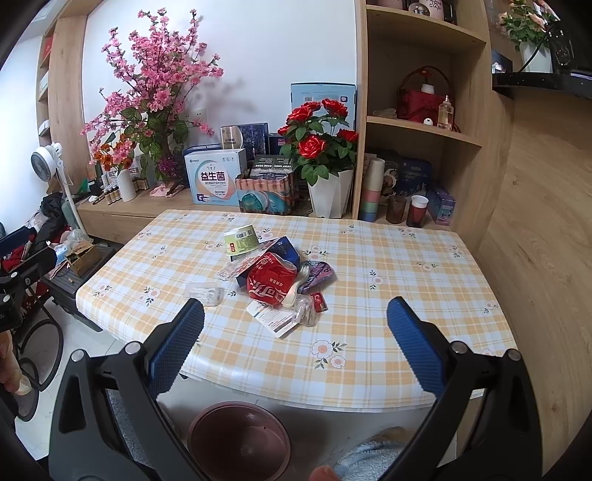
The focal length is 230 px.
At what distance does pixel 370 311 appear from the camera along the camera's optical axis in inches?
17.54

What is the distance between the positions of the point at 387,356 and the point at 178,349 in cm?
38.9

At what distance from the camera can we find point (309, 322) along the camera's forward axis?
42.9 cm

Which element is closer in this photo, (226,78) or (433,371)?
(433,371)

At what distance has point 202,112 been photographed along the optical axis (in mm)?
1005

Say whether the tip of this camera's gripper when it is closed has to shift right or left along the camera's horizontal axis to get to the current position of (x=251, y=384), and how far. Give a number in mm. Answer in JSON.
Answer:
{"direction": "left", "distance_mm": 79}

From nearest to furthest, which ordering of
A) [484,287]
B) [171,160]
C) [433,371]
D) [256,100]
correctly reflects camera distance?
1. [433,371]
2. [484,287]
3. [256,100]
4. [171,160]

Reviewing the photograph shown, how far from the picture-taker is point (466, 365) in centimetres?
5.4

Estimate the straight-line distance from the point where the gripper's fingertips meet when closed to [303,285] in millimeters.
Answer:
355

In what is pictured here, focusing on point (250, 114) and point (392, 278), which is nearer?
point (392, 278)

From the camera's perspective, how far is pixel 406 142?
85.9cm

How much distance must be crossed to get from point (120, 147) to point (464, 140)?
1276mm

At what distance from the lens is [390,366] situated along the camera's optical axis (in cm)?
33.5

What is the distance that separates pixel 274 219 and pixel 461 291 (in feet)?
2.031

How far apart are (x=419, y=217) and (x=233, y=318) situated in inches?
27.32

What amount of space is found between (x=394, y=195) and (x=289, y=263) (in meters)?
0.552

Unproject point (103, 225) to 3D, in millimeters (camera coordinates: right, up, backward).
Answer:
(-1275, 79, -1103)

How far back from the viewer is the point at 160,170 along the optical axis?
1.051 m

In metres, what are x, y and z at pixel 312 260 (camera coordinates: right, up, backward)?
(0.039, -0.058, -0.562)

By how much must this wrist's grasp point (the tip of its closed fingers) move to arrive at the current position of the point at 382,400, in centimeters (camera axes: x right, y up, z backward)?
(14.0, -23.4, -15.7)

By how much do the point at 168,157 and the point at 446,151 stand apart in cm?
137.8

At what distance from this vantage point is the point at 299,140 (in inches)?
24.47

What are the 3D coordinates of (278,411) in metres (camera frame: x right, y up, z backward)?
(-0.067, -0.621, -0.635)

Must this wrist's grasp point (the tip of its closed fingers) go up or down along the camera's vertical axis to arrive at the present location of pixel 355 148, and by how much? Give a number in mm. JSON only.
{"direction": "up", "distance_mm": 323}

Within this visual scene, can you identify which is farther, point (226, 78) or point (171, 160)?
point (171, 160)

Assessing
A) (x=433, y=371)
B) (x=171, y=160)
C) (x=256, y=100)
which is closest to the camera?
(x=433, y=371)

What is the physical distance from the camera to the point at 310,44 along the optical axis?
0.737 m
